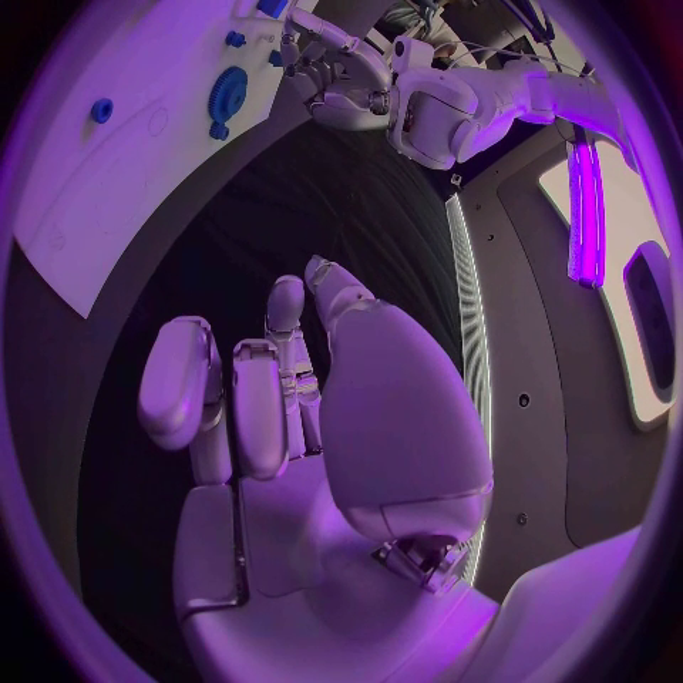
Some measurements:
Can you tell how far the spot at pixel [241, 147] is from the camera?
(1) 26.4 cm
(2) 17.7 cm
(1)

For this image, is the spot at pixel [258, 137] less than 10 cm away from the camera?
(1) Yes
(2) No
(2)

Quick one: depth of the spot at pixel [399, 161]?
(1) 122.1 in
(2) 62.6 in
(2)

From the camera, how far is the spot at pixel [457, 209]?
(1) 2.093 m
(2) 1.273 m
(1)

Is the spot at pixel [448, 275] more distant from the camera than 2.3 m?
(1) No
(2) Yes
(1)

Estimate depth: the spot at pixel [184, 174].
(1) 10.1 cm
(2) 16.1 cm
(2)

